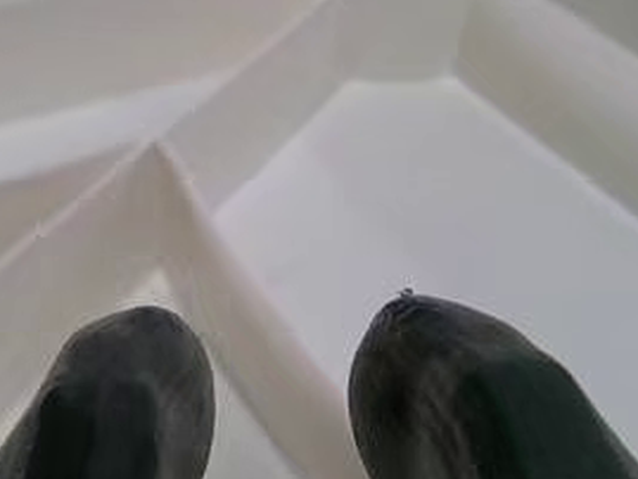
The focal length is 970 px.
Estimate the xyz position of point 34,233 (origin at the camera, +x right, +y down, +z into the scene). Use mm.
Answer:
(-47, -1, 152)

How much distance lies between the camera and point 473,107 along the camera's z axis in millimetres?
235

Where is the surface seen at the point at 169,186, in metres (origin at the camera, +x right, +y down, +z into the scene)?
(-0.029, -0.010, 0.184)

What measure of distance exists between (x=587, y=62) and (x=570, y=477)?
16.8cm

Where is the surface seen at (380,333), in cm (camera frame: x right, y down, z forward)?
(0.6, 0.9, 9.6)

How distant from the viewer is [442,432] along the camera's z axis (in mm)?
77

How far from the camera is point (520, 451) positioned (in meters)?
0.069

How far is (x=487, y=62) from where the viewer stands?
0.780ft

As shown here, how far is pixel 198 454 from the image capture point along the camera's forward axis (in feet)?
0.279

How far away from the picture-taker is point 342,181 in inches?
8.09

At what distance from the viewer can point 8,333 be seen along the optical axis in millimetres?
146

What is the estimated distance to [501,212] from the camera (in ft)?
0.662

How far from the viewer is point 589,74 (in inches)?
8.64
